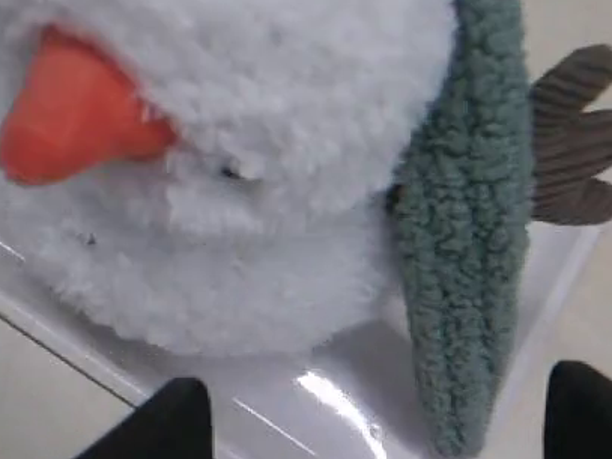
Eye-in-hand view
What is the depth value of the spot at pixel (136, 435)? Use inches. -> 3.8 inches.
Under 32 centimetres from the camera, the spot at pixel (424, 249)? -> Yes.
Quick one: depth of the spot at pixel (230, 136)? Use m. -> 0.147 metres.
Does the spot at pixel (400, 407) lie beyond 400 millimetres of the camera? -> No.
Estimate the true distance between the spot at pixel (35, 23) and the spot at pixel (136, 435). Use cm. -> 9.3 centimetres.
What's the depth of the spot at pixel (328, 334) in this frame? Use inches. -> 8.3 inches.
